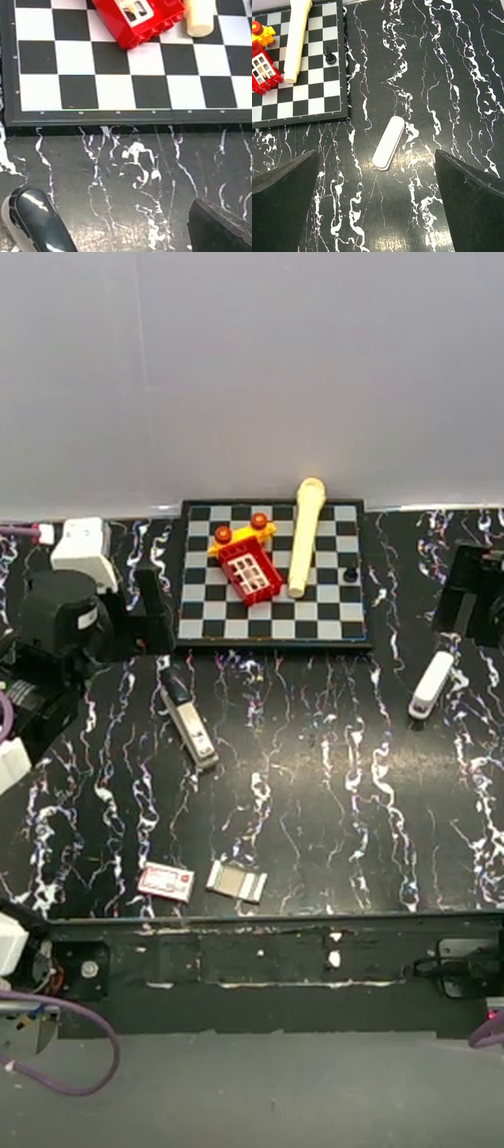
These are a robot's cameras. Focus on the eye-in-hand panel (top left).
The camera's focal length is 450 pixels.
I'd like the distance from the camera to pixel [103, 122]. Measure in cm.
41.4 cm.
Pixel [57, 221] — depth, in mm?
336 mm.
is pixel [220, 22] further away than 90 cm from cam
No.
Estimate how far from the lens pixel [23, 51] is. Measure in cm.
41.5 cm.
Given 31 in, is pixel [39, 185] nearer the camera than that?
Yes.
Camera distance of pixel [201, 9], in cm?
46.5 cm.
